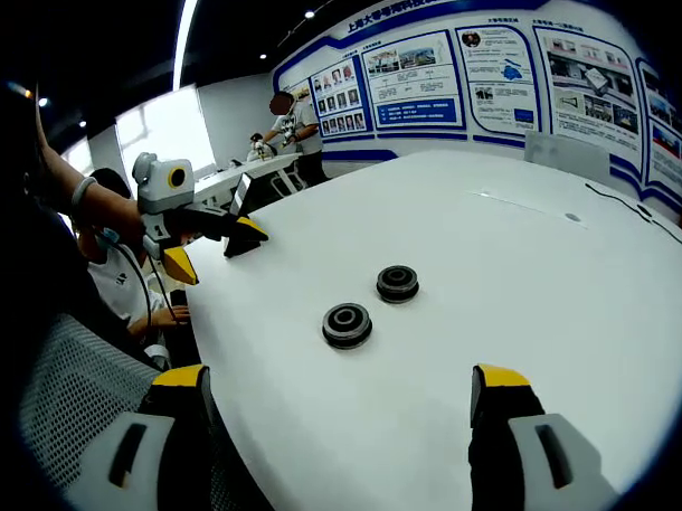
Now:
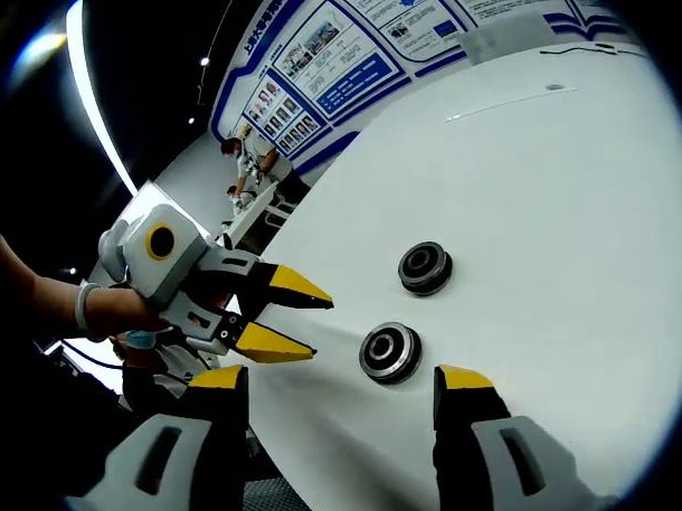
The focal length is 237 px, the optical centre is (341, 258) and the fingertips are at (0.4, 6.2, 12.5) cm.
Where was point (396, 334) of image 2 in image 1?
[359, 314]
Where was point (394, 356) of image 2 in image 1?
[350, 327]
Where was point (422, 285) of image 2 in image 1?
[389, 292]
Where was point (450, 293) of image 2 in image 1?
[410, 308]
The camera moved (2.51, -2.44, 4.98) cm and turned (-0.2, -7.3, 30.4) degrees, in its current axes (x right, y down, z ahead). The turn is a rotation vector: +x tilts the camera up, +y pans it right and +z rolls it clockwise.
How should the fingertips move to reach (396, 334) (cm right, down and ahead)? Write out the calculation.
Same point in image 1: (359, 314)
Lens distortion: too large to triangulate
Estimated depth ~ 15.0 cm
Right of the camera ~ 3.7 cm
Down from the camera ~ 5.1 cm
From the fingertips = (right, down, depth) - fingertips = (3.7, 5.1, 15.0) - (0.4, 6.2, 12.5) = (3.3, -1.1, 2.5) cm
Would the fingertips close on that exact spot? no
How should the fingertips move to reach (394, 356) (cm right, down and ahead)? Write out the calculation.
Same point in image 1: (350, 327)
Lens distortion: too large to triangulate
Estimated depth ~ 13.9 cm
Right of the camera ~ 3.4 cm
Down from the camera ~ 6.2 cm
From the fingertips = (right, down, depth) - fingertips = (3.4, 6.2, 13.9) - (0.4, 6.2, 12.5) = (3.0, 0.0, 1.4) cm
Would the fingertips close on that exact spot? maybe
